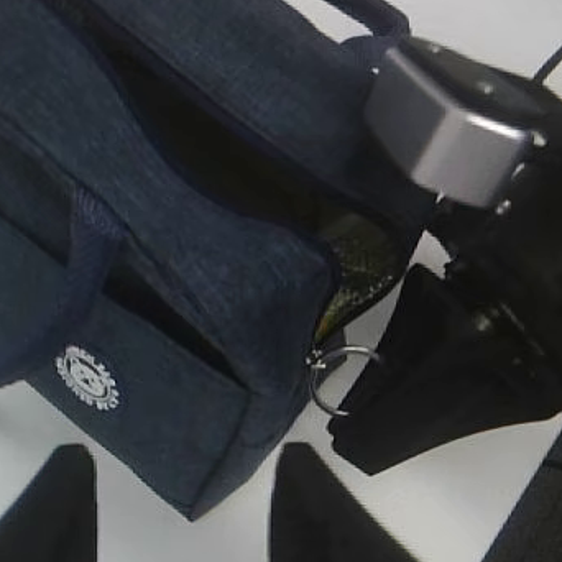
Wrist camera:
The distance from the fingertips to the bag at (127, 176) is 135 millimetres.
The arm's lateral step to align the jaws with the small white logo at (82, 373) is 35 millimetres to the left.
Only counting the approach direction, the small white logo at (82, 373) is forward of the fingertip plane by 161 millimetres.
